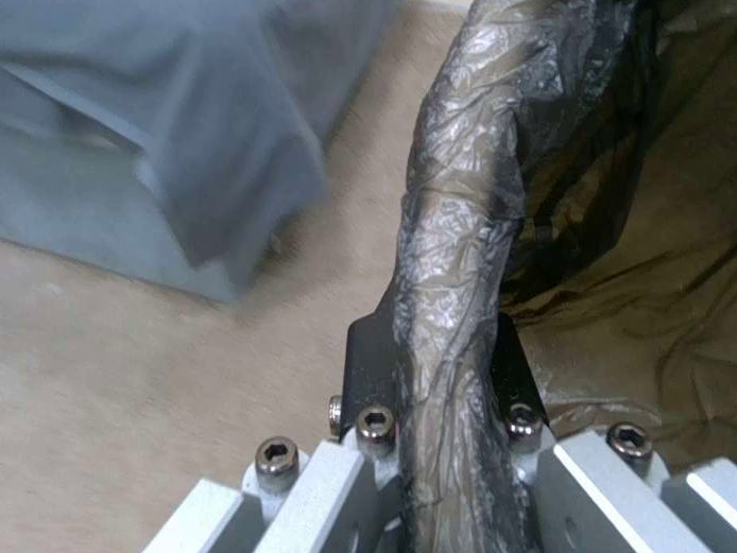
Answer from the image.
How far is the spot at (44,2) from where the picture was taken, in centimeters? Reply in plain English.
From the lens, the spot at (44,2) is about 44.2 centimeters away.
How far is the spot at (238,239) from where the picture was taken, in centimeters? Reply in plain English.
From the lens, the spot at (238,239) is about 51.1 centimeters away.
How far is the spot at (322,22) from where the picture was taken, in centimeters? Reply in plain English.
From the lens, the spot at (322,22) is about 58.2 centimeters away.
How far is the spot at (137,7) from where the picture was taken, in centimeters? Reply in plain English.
From the lens, the spot at (137,7) is about 43.0 centimeters away.
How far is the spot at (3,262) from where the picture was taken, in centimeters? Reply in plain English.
From the lens, the spot at (3,262) is about 67.3 centimeters away.
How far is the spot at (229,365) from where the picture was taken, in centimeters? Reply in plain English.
From the lens, the spot at (229,365) is about 57.4 centimeters away.
